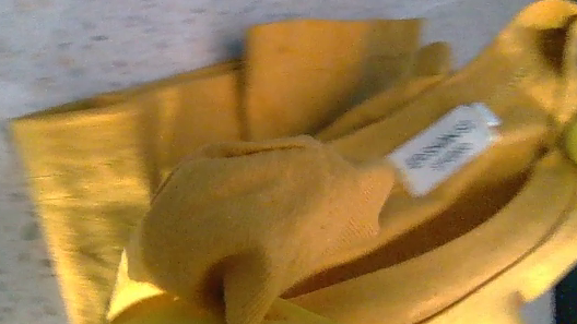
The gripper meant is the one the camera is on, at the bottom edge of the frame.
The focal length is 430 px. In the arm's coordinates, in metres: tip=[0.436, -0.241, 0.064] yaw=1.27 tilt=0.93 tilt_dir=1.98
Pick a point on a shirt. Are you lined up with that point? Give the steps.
Shirt: pixel (262, 208)
Where the gripper would land, going straight down: (127, 283)
Offset right in the picture ≈ -0.002 m
Offset up in the picture ≈ 0.023 m
Picture right, in the arm's axes = (cos(yaw), sin(yaw)) = (cos(1.27), sin(1.27)) = (0.296, 0.955)
Picture up, in the arm's axes = (-sin(yaw), cos(yaw)) = (-0.955, 0.296)
Move = offset right · picture right + offset up · picture up = -0.002 · (0.296, 0.955) + 0.023 · (-0.955, 0.296) = (-0.023, 0.005) m
New position = tip + move = (0.436, -0.241) + (-0.023, 0.005) = (0.413, -0.236) m
Length of the move = √((-0.023)² + 0.005²) = 0.024 m
Lined up (within 0.02 m)? 0.024 ≥ 0.02, so no
